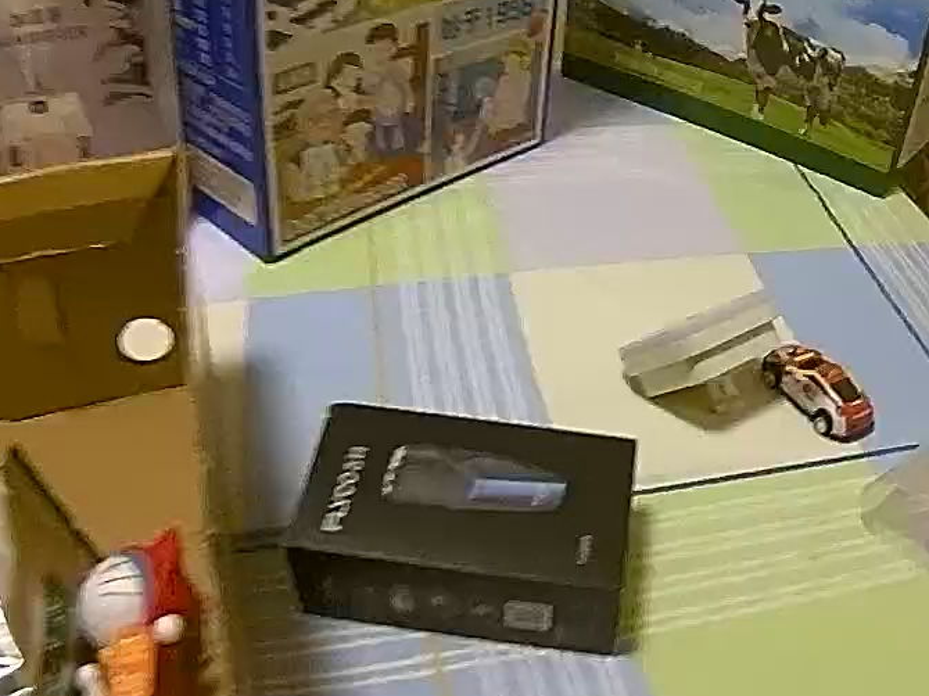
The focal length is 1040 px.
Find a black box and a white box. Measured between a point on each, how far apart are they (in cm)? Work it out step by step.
Black box: at (472, 522), depth ≈ 38.5 cm
White box: at (38, 46), depth ≈ 45.8 cm
Offset in the image plane ≈ 35.3 cm
Depth offset = 45.8 - 38.5 = 7.3 cm
Distance = √(offset in the image plane² + depth offset²) = √(35.3² + 7.3²) = 36.0 cm
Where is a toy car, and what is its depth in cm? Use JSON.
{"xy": [818, 386], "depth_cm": 50.6}
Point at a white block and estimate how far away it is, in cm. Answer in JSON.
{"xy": [696, 345], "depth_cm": 46.3}
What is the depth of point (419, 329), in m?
0.530
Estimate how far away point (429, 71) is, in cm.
56.6
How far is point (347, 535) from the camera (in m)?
0.374
